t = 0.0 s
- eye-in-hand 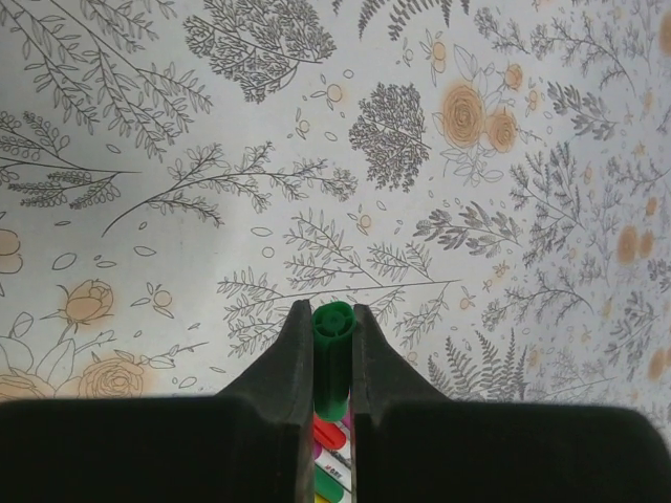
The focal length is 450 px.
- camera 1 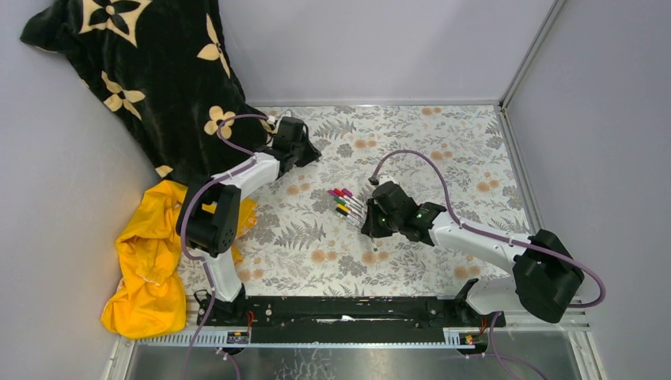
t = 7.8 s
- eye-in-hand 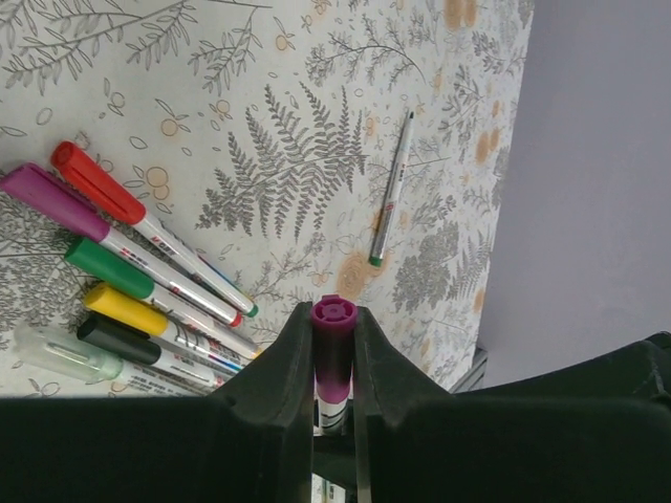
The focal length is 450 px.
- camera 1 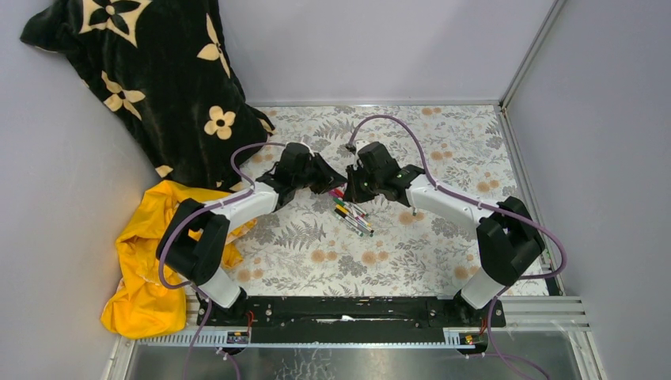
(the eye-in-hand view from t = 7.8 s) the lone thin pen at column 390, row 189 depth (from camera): 38.5 centimeters
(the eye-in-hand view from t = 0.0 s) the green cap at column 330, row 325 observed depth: 12.2 centimeters
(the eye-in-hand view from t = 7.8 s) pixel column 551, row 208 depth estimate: 66.3 centimeters
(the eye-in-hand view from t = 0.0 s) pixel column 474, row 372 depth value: 33.4 centimeters
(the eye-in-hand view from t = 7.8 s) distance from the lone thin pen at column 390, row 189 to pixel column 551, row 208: 39.0 centimeters
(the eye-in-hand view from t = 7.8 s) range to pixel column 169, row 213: 22.5 centimeters
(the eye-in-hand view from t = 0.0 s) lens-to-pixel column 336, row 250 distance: 25.4 centimeters
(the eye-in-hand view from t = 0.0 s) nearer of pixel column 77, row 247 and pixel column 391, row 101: Pixel column 77, row 247
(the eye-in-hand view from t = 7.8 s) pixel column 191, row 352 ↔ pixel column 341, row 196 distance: 15.5 centimeters
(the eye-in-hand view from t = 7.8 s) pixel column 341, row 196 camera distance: 33.7 centimeters
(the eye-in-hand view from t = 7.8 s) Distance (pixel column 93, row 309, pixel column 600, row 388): 20.3 centimeters
